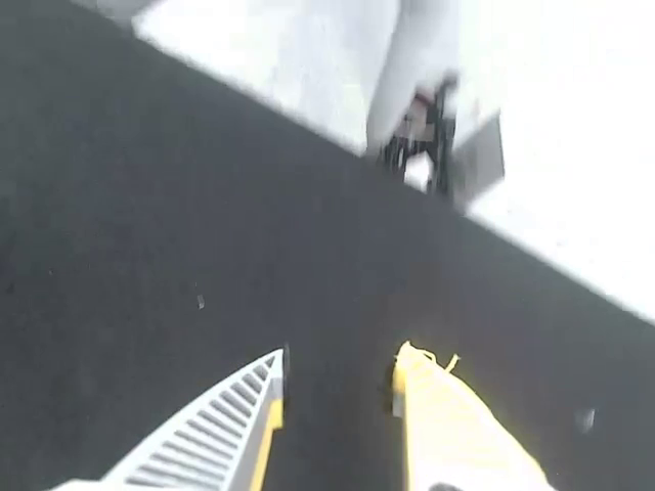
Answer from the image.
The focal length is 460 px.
Pixel 441,443 is how far from the camera (centimeters)? Return JSON.
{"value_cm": 8.4}
Pixel 144,167 is how far from the camera (centimeters)? Return JSON.
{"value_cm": 34.5}
Pixel 525,370 is how far from the camera (centimeters)? Return JSON.
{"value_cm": 44.1}
Pixel 309,216 is how far from the camera (centimeters)? Return JSON.
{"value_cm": 39.7}
Pixel 233,392 is how far from the camera (centimeters)? Return JSON.
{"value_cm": 10.2}
Pixel 489,255 is how far from the camera (centimeters)? Return JSON.
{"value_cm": 48.4}
Can you tell how far pixel 178,231 is from the camera (centimeters)? Return JSON.
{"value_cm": 33.7}
